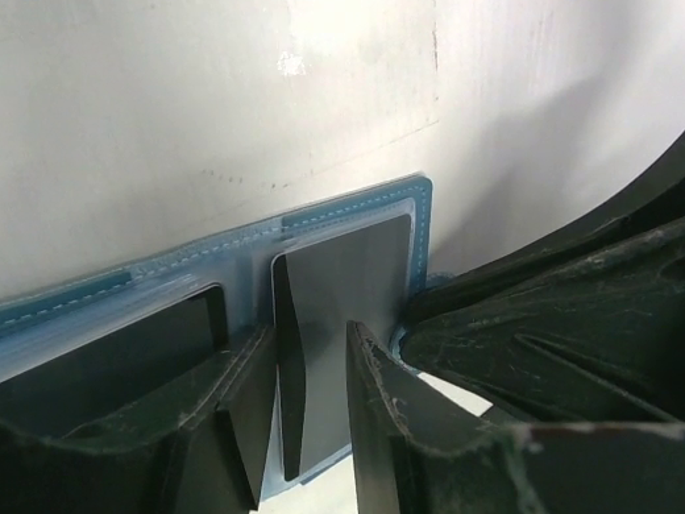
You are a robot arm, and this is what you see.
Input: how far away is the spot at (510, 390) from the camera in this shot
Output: It's roughly 15.6 centimeters from the lens.
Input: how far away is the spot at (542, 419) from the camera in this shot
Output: It's roughly 15.3 centimeters from the lens.
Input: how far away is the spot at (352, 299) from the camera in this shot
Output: It's roughly 16.0 centimeters from the lens.
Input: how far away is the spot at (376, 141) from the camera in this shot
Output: It's roughly 14.8 centimeters from the lens.
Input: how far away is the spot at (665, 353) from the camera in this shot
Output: It's roughly 13.9 centimeters from the lens.
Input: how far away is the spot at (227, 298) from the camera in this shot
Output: It's roughly 13.0 centimeters from the lens.
